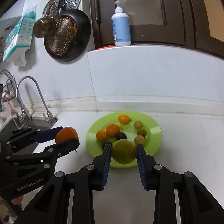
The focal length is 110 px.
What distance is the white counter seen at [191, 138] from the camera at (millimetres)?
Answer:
251 mm
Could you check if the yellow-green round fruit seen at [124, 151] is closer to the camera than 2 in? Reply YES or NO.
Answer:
NO
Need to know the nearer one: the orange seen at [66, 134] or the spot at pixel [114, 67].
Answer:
the orange seen at [66, 134]
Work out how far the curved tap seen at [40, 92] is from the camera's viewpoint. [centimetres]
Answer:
38.3 cm
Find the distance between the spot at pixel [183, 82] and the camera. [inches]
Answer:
12.1 in
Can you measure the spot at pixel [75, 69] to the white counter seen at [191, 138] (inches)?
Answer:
19.0 in
